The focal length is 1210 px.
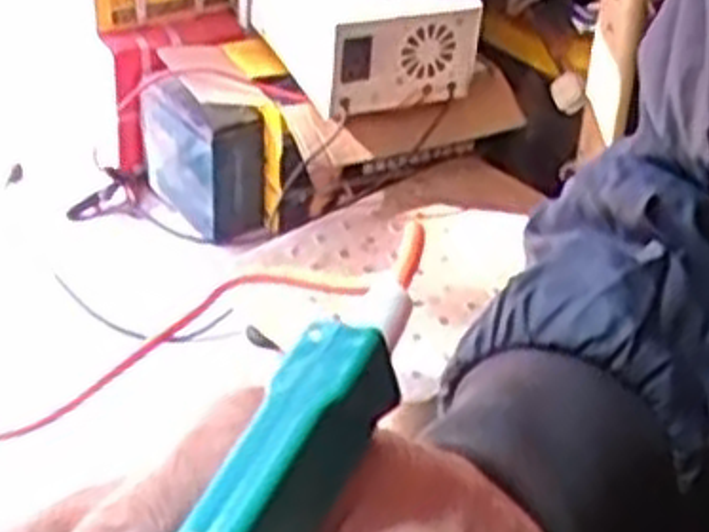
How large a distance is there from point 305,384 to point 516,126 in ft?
4.438

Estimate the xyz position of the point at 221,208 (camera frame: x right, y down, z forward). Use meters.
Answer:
(-0.168, -0.073, 1.533)

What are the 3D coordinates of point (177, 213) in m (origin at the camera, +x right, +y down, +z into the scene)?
(-0.230, -0.068, 1.588)

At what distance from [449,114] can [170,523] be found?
130.0 centimetres

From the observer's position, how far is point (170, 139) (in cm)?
162.9

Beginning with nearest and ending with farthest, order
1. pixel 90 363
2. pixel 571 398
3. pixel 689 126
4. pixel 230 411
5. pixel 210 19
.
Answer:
1. pixel 230 411
2. pixel 571 398
3. pixel 689 126
4. pixel 210 19
5. pixel 90 363

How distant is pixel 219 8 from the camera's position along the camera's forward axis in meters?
1.641

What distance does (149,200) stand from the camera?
63.08 inches

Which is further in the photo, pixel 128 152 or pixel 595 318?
pixel 128 152

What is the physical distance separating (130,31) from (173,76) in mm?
121

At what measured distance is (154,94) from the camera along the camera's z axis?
1.538 m

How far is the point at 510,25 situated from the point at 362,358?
1352mm

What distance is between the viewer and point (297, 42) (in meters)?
1.461

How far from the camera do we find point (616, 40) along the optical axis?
1.394 metres

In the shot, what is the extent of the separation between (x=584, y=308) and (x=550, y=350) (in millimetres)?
16

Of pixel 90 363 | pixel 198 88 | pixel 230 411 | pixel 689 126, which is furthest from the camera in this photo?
pixel 90 363

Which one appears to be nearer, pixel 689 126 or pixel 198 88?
pixel 689 126

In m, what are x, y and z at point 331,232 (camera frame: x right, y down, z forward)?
(-0.026, -0.039, 1.403)

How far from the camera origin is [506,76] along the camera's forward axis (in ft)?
5.020

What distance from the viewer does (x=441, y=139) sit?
1514mm

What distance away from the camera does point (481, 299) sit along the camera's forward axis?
1365 millimetres

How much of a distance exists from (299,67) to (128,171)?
314 millimetres

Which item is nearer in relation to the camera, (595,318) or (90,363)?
(595,318)
